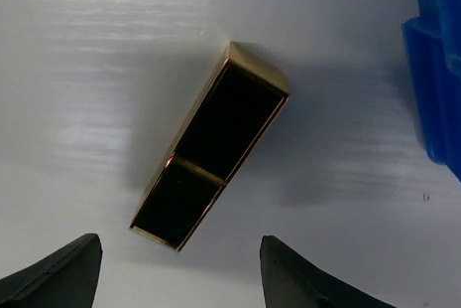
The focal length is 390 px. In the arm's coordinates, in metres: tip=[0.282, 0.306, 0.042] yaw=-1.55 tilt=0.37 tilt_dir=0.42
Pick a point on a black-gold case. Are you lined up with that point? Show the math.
Black-gold case: pixel (210, 160)
Spot straight below the gripper: (180, 237)
Offset right in the image ≈ 0.011 m
Offset up in the image ≈ 0.035 m
Image right, in the arm's axes = (cos(yaw), sin(yaw)) = (cos(-1.55), sin(-1.55)) = (0.021, -1.000)
Image up, in the arm's axes = (-sin(yaw), cos(yaw)) = (1.000, 0.021)
Move = offset right · image right + offset up · image up = 0.011 · (0.021, -1.000) + 0.035 · (1.000, 0.021) = (0.035, -0.010) m
Goal = tip + move = (0.282, 0.306) + (0.035, -0.010) = (0.317, 0.296) m
Length of the move = √(0.035² + (-0.010)²) = 0.036 m
Lined up (within 0.02 m)? 0.036 ≥ 0.02, so no
